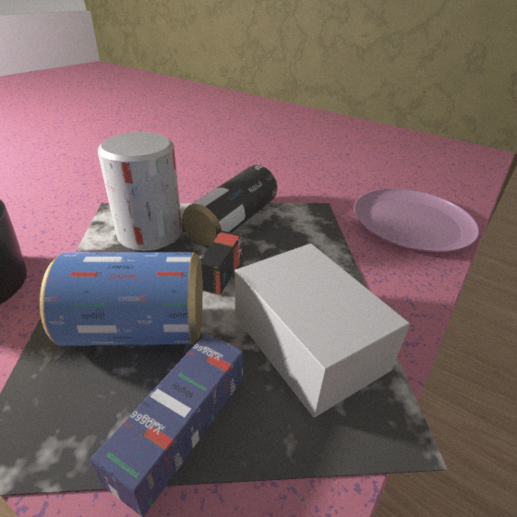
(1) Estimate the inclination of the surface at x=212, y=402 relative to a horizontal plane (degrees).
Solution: around 90°
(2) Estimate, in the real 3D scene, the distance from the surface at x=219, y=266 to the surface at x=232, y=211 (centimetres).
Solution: around 9.1 centimetres
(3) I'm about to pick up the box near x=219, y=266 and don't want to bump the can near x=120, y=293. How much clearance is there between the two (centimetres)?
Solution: around 1.2 centimetres
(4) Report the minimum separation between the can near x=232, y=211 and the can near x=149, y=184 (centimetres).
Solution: around 0.4 centimetres
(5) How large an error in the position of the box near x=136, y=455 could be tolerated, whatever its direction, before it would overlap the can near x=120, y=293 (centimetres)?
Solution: around 0.8 centimetres
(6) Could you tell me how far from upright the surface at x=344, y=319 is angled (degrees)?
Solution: around 90°
